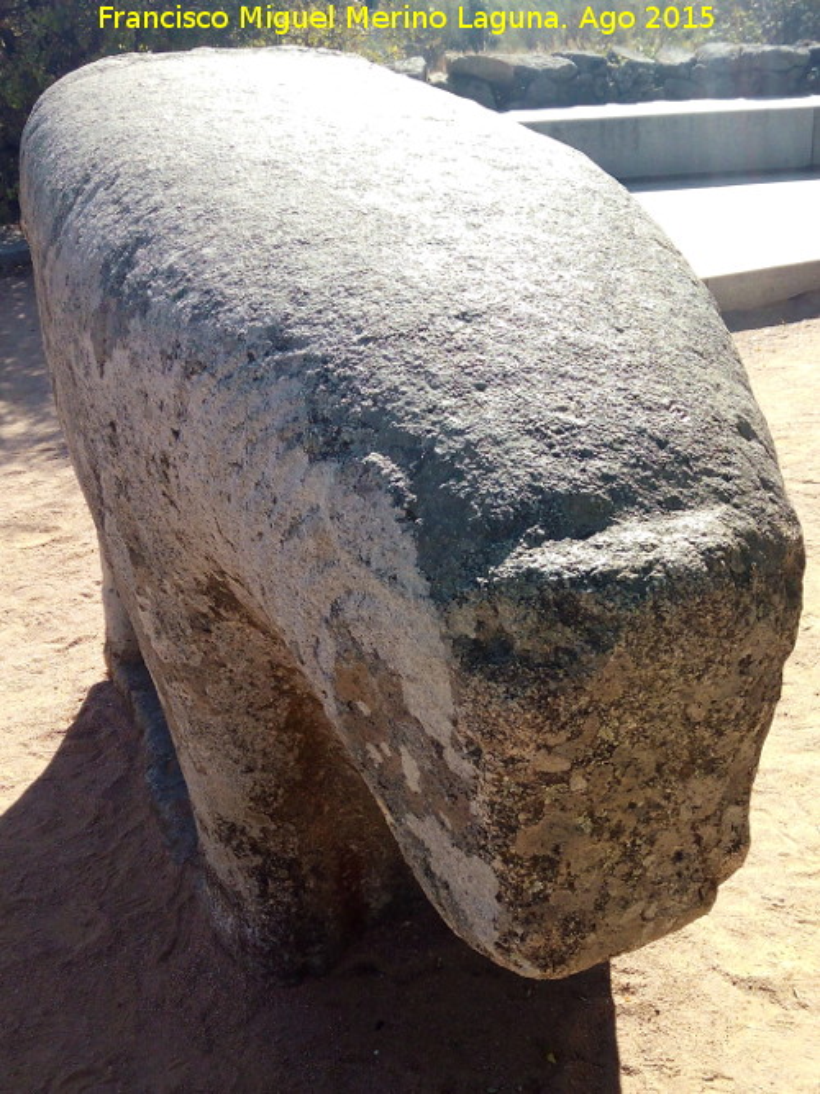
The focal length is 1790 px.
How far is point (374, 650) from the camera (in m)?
2.45
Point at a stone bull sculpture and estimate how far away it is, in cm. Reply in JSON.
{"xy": [410, 502], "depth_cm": 239.6}
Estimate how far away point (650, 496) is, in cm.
235.5
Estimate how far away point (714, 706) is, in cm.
240.6
